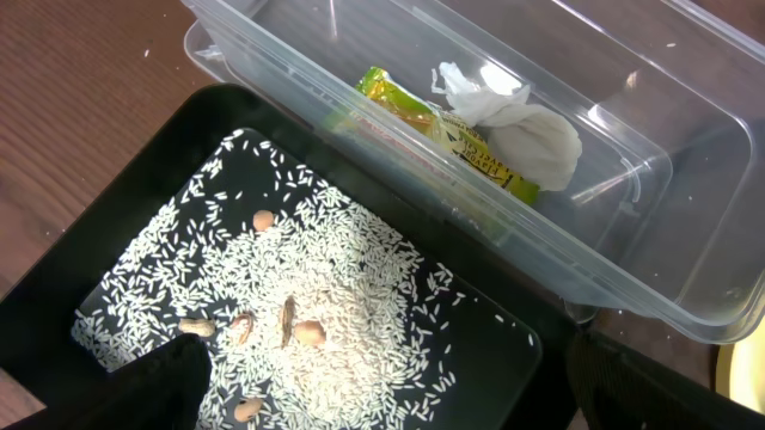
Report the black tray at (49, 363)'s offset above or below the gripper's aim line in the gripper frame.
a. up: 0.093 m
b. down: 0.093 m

b

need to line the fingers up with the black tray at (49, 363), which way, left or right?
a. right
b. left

b

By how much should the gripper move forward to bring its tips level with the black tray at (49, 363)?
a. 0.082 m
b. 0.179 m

a

